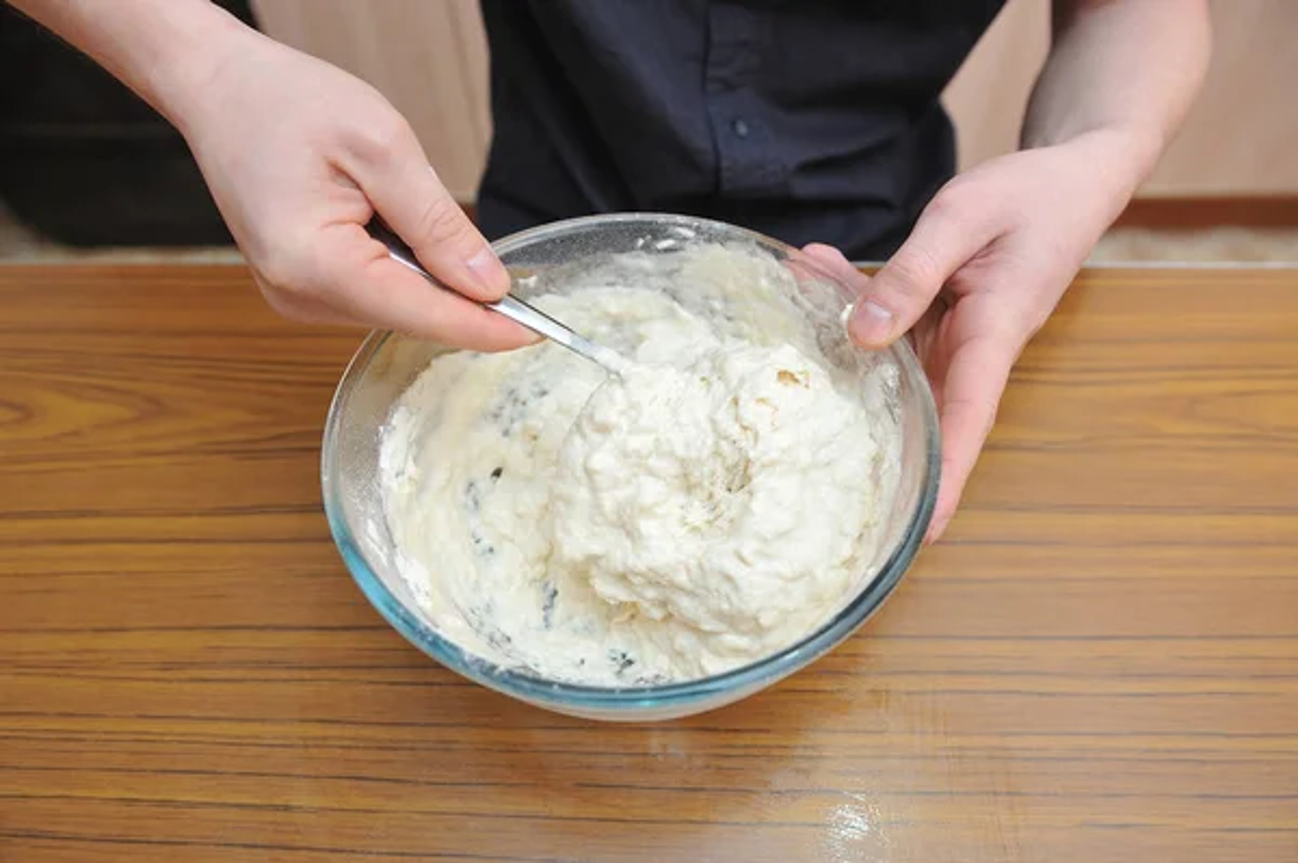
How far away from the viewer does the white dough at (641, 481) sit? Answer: Approx. 58.8 cm.
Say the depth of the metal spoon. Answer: Approx. 58.8 cm.
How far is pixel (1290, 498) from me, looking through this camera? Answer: Approx. 63.9 cm.
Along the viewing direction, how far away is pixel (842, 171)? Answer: Approx. 79.0 cm.
